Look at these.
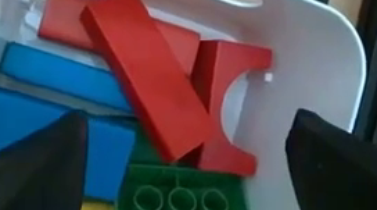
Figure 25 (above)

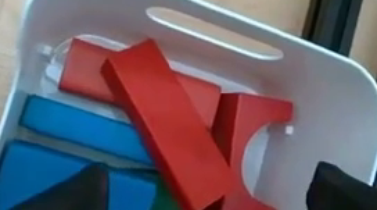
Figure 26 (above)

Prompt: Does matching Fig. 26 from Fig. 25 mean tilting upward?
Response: yes

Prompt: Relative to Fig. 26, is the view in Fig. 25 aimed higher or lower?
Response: lower

